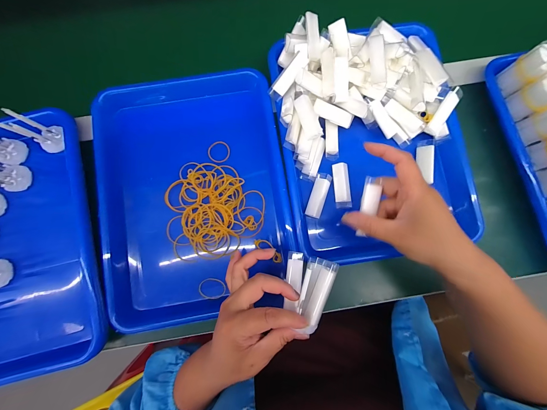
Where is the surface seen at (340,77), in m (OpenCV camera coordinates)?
(0.089, -0.170, 0.312)

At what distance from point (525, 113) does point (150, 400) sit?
61.3 cm

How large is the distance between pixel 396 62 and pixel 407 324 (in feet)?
1.147

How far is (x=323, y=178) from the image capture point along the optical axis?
0.330 metres

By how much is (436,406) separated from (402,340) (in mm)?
77

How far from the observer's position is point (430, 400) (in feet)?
0.696

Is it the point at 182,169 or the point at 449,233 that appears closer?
the point at 449,233

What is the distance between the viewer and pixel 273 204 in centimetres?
33.4

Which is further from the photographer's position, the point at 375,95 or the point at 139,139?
the point at 139,139

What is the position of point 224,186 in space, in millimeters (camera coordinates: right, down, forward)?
(-70, -26, 335)

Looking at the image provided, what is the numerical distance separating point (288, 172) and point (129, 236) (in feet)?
0.786

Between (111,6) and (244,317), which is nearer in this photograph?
(244,317)

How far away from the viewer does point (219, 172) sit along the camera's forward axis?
342mm

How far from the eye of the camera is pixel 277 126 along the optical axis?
1.074 feet

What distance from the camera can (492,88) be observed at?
33.8 cm

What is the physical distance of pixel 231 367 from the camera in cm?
22.0

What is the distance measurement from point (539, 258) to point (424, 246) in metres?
0.267

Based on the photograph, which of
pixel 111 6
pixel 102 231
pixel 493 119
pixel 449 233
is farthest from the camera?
pixel 111 6

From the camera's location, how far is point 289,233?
1.022ft

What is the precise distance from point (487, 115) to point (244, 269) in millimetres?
419

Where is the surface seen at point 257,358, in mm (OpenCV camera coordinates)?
(-15, 147, 225)

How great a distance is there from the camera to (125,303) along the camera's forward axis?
30.2cm

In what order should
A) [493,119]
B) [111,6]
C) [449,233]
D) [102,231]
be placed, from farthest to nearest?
[111,6]
[493,119]
[102,231]
[449,233]
